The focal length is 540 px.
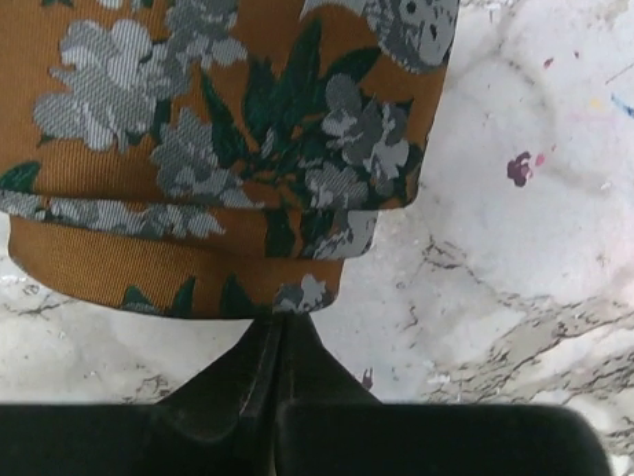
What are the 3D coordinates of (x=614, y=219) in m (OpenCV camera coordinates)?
(0.091, -0.006, 0.165)

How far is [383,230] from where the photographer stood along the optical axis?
153 millimetres

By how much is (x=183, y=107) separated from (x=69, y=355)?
0.093 metres

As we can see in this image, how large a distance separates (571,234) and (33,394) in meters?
0.162

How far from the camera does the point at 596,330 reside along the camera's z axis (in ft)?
0.566

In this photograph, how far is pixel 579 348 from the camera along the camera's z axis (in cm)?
17.3

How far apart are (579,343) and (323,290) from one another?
0.101 meters

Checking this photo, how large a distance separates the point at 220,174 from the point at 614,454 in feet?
0.574

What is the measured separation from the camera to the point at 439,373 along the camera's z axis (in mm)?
166

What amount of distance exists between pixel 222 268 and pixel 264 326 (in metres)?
0.023

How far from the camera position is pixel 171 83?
8.1 cm

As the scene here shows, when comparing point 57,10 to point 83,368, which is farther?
point 83,368

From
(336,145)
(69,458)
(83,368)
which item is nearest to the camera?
(69,458)

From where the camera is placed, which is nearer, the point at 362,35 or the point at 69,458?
the point at 69,458

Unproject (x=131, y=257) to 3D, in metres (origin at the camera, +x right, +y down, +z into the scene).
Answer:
(-0.034, 0.004, 0.098)

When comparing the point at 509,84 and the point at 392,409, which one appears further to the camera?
the point at 509,84

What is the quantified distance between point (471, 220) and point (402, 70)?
0.068 m

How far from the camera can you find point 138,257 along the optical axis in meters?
0.098

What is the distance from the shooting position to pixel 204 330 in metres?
0.150

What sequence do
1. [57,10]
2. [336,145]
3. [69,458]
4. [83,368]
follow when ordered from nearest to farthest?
[69,458] → [57,10] → [336,145] → [83,368]

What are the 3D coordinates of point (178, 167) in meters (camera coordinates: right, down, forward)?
(-0.022, -0.011, 0.085)

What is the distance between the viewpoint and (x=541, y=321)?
0.551 ft

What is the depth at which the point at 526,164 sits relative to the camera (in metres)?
0.156
